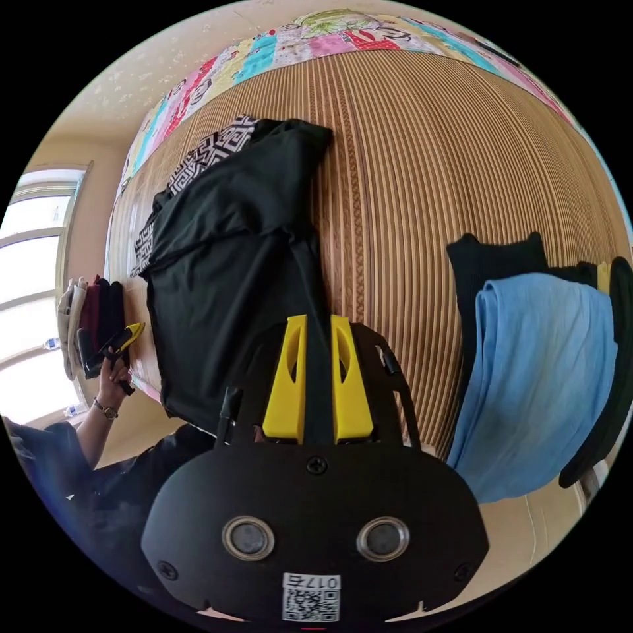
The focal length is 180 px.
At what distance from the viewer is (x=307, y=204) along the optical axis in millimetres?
211

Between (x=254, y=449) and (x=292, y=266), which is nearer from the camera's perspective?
(x=254, y=449)

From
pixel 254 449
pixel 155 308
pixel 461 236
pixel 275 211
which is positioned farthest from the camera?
pixel 155 308

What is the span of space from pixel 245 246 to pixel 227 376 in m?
0.22

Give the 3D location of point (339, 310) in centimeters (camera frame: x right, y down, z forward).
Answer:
(2.9, -1.6, 21.9)

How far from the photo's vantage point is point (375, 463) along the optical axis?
0.04 metres

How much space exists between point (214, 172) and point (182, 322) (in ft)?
0.92

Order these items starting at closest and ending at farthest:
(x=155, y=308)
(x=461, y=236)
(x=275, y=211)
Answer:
(x=461, y=236) → (x=275, y=211) → (x=155, y=308)

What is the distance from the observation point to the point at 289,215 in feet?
0.65

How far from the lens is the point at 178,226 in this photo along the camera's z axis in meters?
0.26

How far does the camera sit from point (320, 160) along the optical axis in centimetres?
19.0

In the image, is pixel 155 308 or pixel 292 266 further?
pixel 155 308

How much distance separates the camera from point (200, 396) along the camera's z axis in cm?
31.8

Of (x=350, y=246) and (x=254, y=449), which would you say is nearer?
(x=254, y=449)

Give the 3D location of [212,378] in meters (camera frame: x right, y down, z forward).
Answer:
(-0.187, 0.100, 0.298)

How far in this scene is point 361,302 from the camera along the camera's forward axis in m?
0.21

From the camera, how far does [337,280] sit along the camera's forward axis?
0.21 metres

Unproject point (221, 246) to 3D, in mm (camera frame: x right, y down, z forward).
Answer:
(-146, -119, 252)

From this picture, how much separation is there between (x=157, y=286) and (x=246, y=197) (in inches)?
11.83

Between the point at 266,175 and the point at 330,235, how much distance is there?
12.5 cm

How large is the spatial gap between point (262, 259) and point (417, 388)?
26.0 cm

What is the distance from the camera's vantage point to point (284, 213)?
20.0 centimetres
